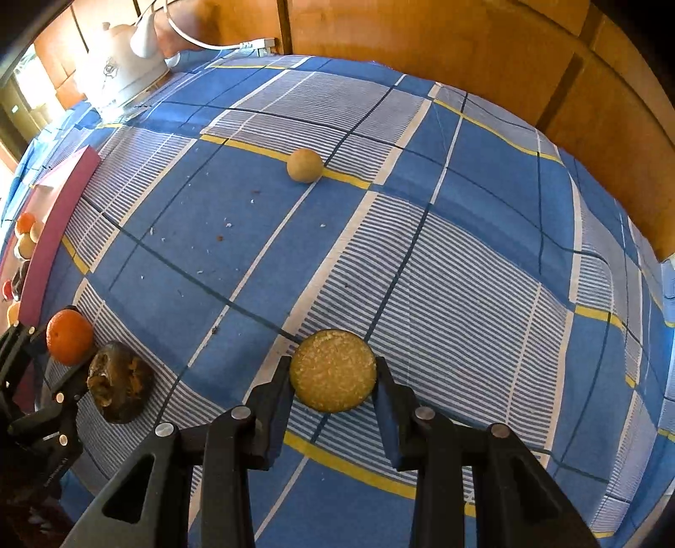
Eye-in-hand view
the spot at (x=297, y=373) camera distance:
10 cm.
camera proximity the spot at (x=309, y=481) vs the spot at (x=456, y=102):
The spot at (x=309, y=481).
true distance the spot at (x=320, y=362) to the spot at (x=160, y=404):
10 cm.
estimated 3D distance, the spot at (x=456, y=102) to the spot at (x=309, y=481):
35 cm.
the spot at (x=399, y=347) z distance from camera:
13 cm.
greater camera distance (the spot at (x=165, y=424), the spot at (x=160, y=404)):
The spot at (x=160, y=404).
straight-line distance the spot at (x=165, y=424) to the spot at (x=399, y=347):
11 cm.
the spot at (x=320, y=362) camera range:
10 cm.
